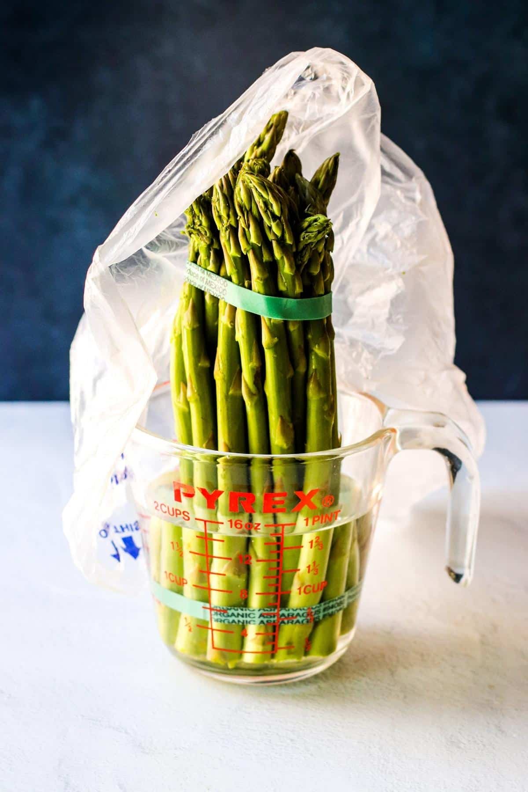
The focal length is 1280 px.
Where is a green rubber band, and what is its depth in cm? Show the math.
Pixel: (253, 612)
Endpoints: (158, 601), (353, 601)
Apparent size = 353 - 158 = 195 px
Physical size ≈ 8.4 cm
Depth = focal length · physical size / apparent size = 1280 · 8.4 / 195 = 55.1 cm
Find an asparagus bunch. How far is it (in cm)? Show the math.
Pixel: (257, 412)
Endpoints: (249, 662), (273, 115)
Apparent size = √((273 - 249)² + (662 - 115)²) = 548 px
Physical size ≈ 23.1 cm
Depth = focal length · physical size / apparent size = 1280 · 23.1 / 548 = 54.0 cm
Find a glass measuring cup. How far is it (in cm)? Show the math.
Pixel: (279, 538)
Endpoints: (153, 590), (471, 457)
Apparent size = √((471 - 153)² + (590 - 457)²) = 345 px
Physical size ≈ 14.8 cm
Depth = focal length · physical size / apparent size = 1280 · 14.8 / 345 = 54.9 cm
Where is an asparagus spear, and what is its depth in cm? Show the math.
Pixel: (248, 362)
Endpoints: (256, 659), (271, 116)
Apparent size = √((271 - 256)² + (659 - 116)²) = 543 px
Physical size ≈ 22.7 cm
Depth = focal length · physical size / apparent size = 1280 · 22.7 / 543 = 53.5 cm
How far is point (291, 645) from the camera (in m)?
0.552
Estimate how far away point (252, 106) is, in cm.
52.7
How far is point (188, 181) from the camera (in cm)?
52.6
